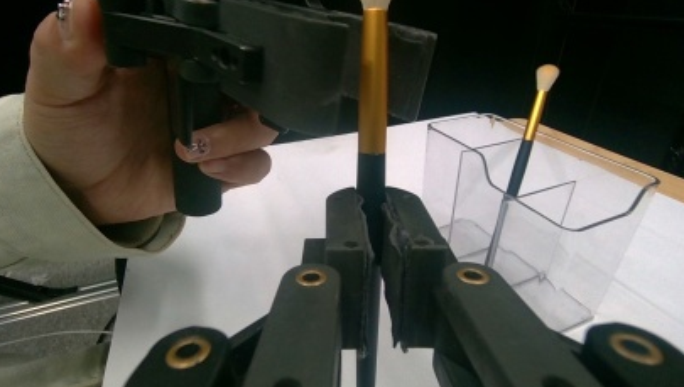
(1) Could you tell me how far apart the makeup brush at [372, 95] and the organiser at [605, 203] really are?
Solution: ~7.8 inches.
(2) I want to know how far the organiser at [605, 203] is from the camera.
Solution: ~8.5 inches.
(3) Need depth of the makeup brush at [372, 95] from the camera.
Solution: ~3.4 inches.
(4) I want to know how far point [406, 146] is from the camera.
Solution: ~19.5 inches.
